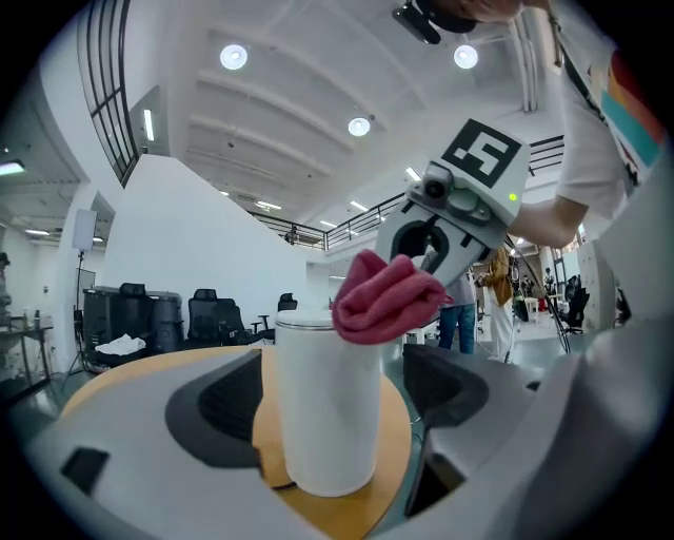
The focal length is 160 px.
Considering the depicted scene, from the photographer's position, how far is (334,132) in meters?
4.518

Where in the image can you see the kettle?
(321,421)

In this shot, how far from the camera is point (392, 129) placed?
4.282 metres

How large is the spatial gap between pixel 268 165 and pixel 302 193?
2.381 m

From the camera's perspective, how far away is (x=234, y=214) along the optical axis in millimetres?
2863

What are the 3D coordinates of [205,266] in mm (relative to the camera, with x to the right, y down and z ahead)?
(-2312, -84, 2358)

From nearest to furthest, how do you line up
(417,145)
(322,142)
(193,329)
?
(193,329) < (417,145) < (322,142)

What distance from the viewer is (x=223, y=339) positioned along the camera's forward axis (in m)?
1.979

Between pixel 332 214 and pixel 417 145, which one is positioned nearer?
pixel 417 145

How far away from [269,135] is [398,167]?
4.698 meters

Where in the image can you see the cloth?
(383, 301)

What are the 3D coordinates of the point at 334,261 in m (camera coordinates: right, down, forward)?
(-0.097, -0.401, 6.368)

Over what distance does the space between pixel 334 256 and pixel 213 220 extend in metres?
4.351

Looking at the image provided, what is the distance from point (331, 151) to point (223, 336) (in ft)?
22.386

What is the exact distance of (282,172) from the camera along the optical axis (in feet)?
20.158

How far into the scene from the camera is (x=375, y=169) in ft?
17.399

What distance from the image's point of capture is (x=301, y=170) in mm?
6187

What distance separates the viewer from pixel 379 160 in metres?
5.087

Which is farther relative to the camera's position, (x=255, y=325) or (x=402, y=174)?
(x=402, y=174)
